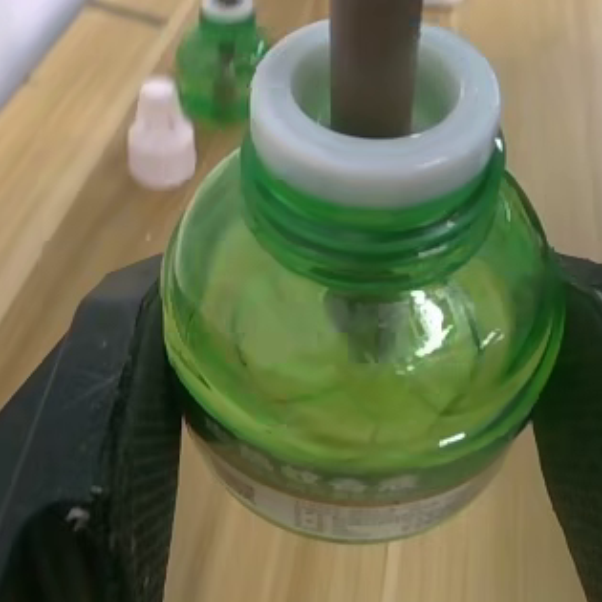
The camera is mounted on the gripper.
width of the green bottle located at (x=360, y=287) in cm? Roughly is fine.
4 centimetres.
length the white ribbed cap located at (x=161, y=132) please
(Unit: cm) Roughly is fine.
4 centimetres.
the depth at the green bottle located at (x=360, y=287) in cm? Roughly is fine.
7 centimetres.
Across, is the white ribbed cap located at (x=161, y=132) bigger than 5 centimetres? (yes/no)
No.
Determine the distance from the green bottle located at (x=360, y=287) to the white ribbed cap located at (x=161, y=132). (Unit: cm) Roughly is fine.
23 centimetres.
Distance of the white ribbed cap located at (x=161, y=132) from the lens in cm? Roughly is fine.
28 centimetres.
